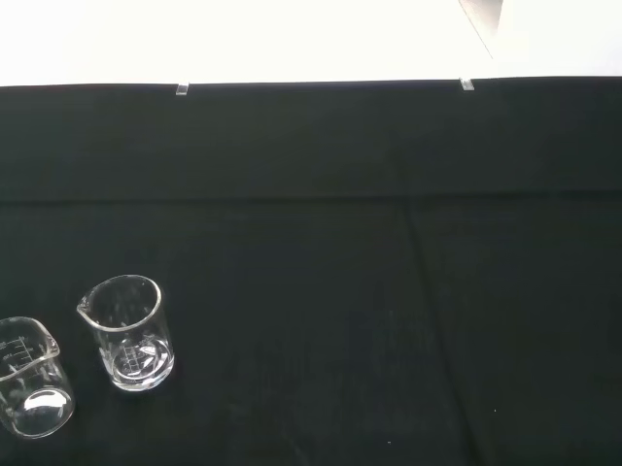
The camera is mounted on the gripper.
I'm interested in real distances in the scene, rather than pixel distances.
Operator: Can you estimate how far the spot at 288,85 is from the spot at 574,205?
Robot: About 53cm.
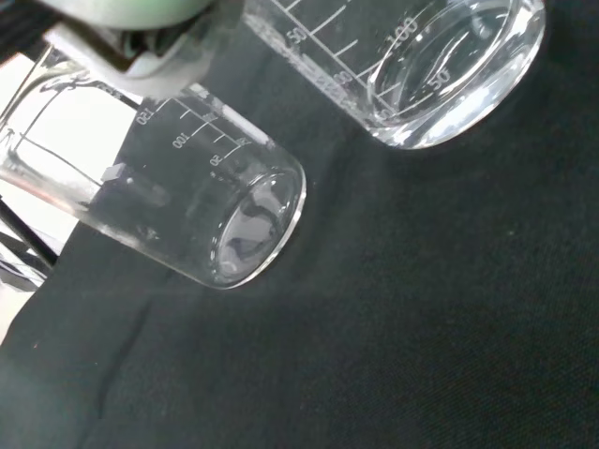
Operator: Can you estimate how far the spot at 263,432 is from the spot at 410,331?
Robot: About 5cm.
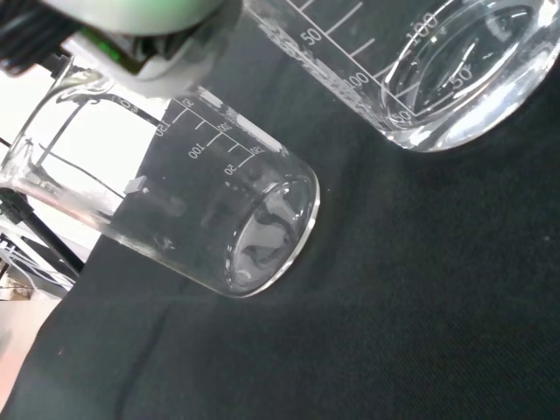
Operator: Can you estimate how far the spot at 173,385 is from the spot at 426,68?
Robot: About 15cm.
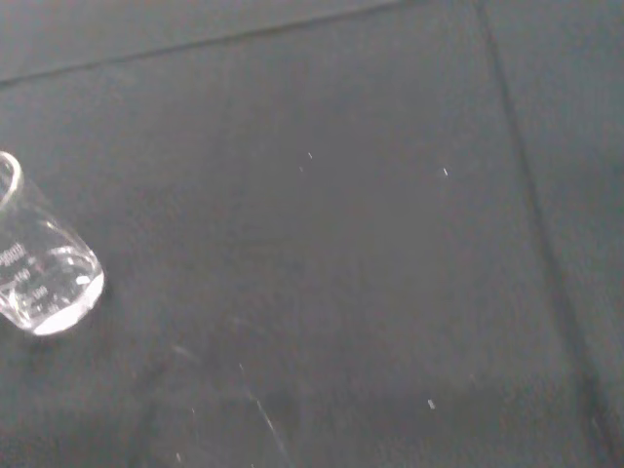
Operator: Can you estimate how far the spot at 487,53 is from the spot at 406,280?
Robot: About 22cm.
